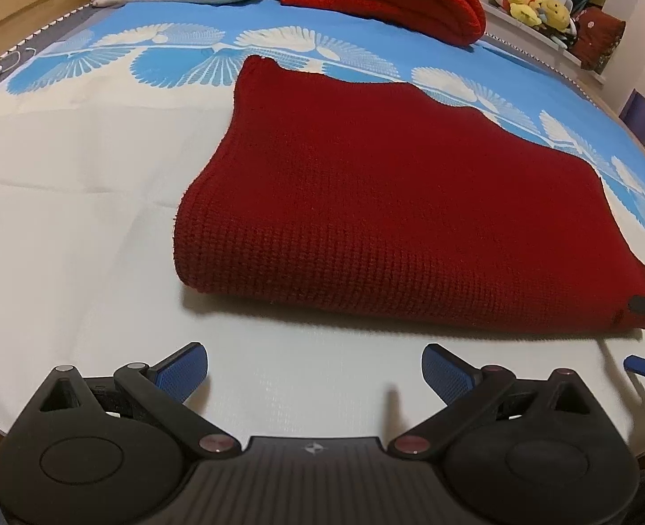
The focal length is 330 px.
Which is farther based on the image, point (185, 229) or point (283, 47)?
point (283, 47)

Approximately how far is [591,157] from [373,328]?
72.9 cm

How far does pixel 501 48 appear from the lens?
3.083ft

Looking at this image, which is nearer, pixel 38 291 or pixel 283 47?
pixel 38 291

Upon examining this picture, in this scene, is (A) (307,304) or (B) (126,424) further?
(A) (307,304)

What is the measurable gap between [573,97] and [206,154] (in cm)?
133.6

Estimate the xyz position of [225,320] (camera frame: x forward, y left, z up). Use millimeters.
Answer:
(197, 60, -35)

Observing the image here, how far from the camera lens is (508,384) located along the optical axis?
3.26 inches

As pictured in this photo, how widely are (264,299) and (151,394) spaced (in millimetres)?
116

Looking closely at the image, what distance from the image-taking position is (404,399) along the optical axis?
18.8cm

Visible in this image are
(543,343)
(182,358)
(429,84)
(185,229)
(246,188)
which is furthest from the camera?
(429,84)

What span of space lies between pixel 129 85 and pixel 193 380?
1.343 feet

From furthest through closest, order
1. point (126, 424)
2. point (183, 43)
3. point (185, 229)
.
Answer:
1. point (183, 43)
2. point (185, 229)
3. point (126, 424)

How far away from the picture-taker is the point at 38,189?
223mm

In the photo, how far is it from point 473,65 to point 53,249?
2.976 feet

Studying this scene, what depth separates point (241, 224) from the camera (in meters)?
0.174

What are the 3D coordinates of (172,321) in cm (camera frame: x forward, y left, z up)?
(18.8, 9.3, -3.6)

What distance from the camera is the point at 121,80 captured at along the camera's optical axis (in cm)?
34.6

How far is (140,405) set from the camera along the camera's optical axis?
7.1cm

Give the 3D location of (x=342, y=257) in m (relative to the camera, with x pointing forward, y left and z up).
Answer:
(0.183, -0.011, 0.003)

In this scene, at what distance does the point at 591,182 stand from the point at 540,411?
47.6 cm

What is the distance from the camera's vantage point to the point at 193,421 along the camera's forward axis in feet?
0.221

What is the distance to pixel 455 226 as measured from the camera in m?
0.224
